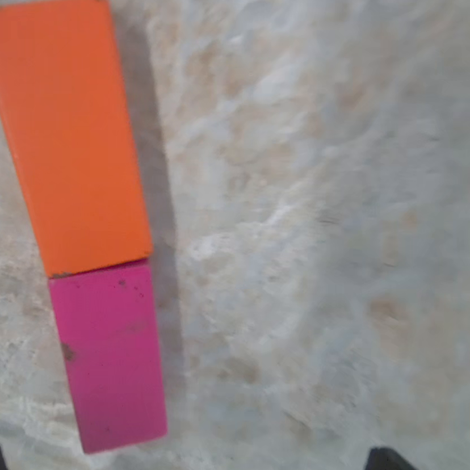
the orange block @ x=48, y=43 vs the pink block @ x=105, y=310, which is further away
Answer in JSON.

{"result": "pink block"}

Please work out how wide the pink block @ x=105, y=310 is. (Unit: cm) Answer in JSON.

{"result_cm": 2.9}

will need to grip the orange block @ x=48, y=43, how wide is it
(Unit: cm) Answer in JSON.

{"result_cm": 3.0}

